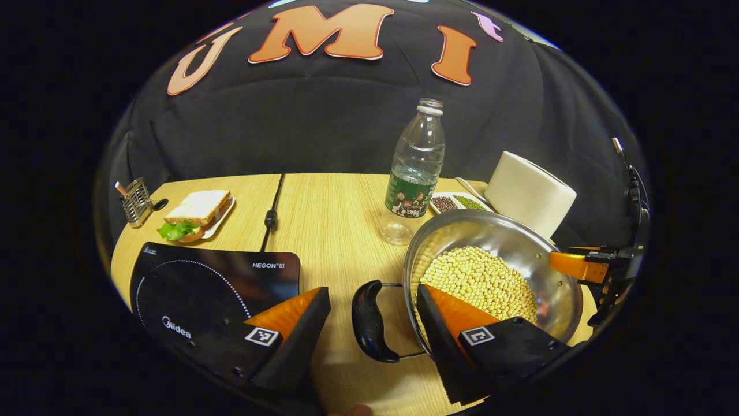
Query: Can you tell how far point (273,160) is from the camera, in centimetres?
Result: About 47.0 centimetres.
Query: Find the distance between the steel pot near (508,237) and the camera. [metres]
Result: About 0.246 metres.
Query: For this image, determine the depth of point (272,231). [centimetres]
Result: About 27.6 centimetres.
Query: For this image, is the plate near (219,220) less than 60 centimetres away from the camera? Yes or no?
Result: Yes.
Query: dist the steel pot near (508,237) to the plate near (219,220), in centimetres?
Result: About 50.1 centimetres.
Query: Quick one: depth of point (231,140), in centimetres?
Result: About 38.6 centimetres.
